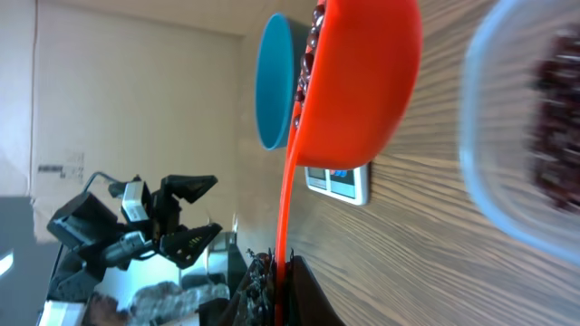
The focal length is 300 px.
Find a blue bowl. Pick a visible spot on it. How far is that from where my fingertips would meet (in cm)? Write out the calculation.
Where the fingertips would meet: pixel (286, 269), depth ~ 9.5 cm
Blue bowl: pixel (283, 45), depth ~ 41.6 cm
Forward = object depth - fingertip depth = 41.6 - 9.5 = 32.1 cm
Right of the fingertips ~ -0.6 cm
Down from the fingertips ~ -19.9 cm
Total distance = sqrt(forward**2 + right**2 + down**2) = sqrt(32.1**2 + (-0.6)**2 + (-19.9)**2) = 37.8 cm
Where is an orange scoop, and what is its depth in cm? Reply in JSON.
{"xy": [329, 127], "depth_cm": 9.5}
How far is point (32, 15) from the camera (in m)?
0.86
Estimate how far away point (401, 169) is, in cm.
29.7
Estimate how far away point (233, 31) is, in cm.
101.2
